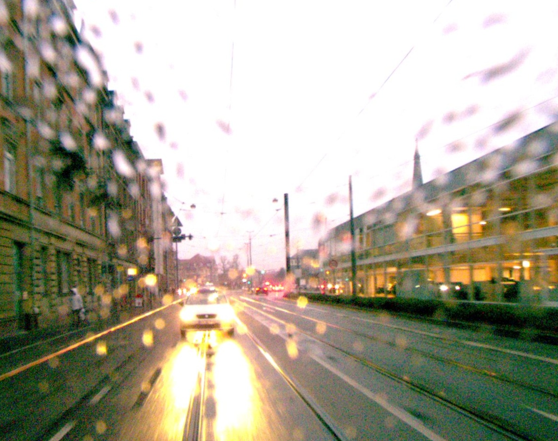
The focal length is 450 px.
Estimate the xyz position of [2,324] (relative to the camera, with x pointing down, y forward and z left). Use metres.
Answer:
(3.30, 13.06, 9.02)

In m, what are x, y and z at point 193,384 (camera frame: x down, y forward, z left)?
(2.82, 7.30, 1.49)

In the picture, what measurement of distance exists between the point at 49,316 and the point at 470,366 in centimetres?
1585

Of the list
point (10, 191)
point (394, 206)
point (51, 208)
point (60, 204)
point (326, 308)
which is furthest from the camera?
point (394, 206)

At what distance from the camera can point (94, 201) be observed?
26.5m

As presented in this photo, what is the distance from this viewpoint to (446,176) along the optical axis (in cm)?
2657

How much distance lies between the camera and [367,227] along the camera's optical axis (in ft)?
134

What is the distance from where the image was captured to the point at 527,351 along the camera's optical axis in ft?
35.3

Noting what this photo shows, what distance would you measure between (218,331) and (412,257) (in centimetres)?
1800

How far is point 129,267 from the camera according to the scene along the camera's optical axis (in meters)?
36.1

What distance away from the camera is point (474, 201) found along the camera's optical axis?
2932 cm

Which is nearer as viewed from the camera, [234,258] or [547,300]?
[547,300]

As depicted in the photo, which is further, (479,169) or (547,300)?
(479,169)

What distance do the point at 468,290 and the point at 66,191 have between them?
2338cm

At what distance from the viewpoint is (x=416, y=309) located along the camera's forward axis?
18773 mm

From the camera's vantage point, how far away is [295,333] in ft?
46.3

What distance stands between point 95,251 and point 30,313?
10.5 m

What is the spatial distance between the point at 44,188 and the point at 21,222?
3712mm

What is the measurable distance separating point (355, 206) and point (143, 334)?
28.5m

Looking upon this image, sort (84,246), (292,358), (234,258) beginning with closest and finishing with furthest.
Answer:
(292,358) → (84,246) → (234,258)

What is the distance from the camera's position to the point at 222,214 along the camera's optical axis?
81.8ft

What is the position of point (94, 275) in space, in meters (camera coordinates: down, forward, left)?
(3.19, 25.29, 11.10)

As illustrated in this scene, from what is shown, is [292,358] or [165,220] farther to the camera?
[165,220]
